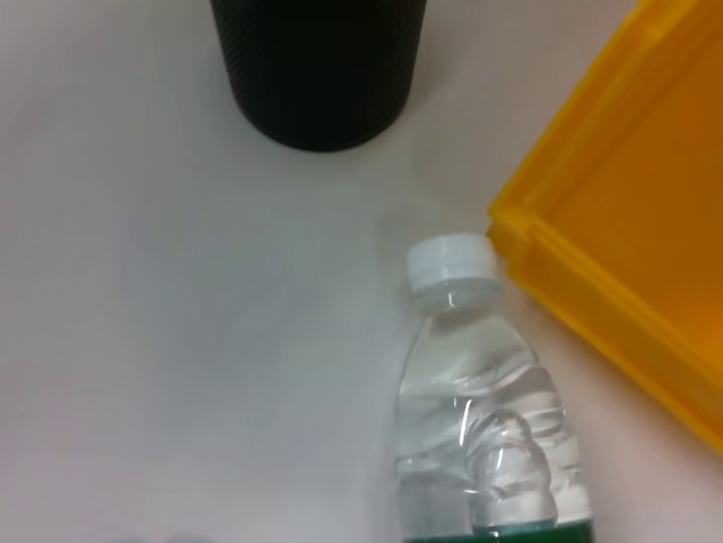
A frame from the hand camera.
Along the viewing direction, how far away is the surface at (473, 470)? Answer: 20.6 cm
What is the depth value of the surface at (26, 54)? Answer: 30.1 cm
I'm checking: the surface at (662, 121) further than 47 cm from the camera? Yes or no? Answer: no
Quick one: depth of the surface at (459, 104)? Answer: 30.2 cm
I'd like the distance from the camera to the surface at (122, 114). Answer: 29.3 cm
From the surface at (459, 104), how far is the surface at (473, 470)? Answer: 16.5 cm
